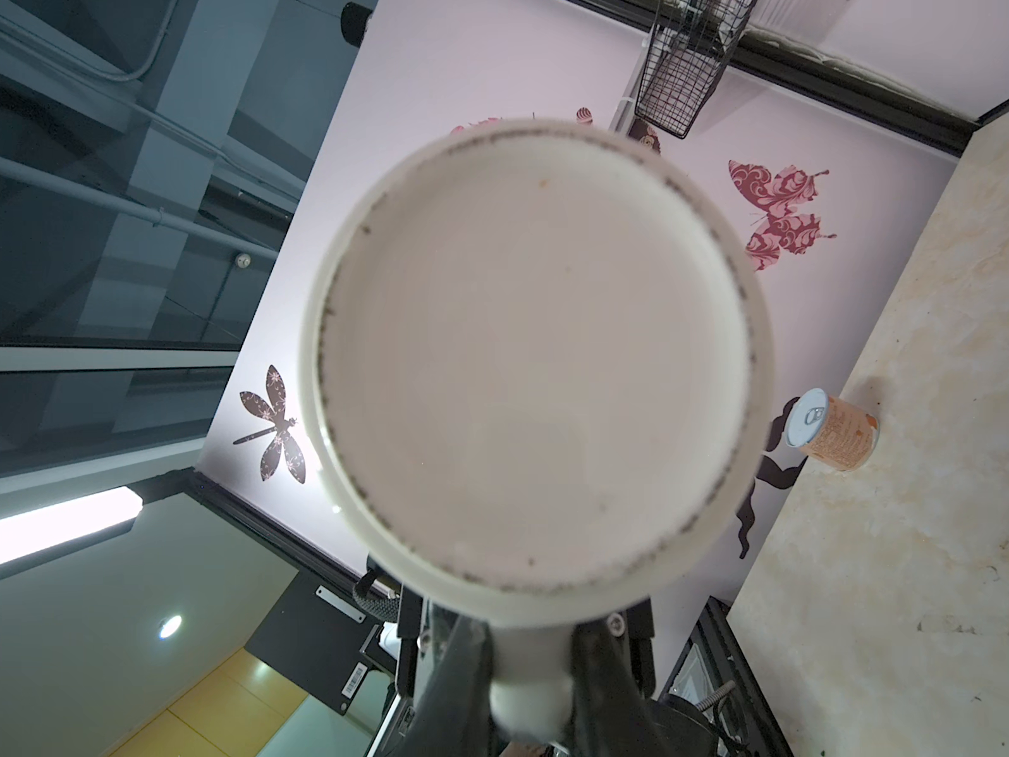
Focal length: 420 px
Query: Looking at the picture, is the white mug down or up from the mug handle? Just say which.
Result: up
Query: Hey, can you tell me if the white mug is wider than 20 cm? Reply YES or NO.
Result: NO
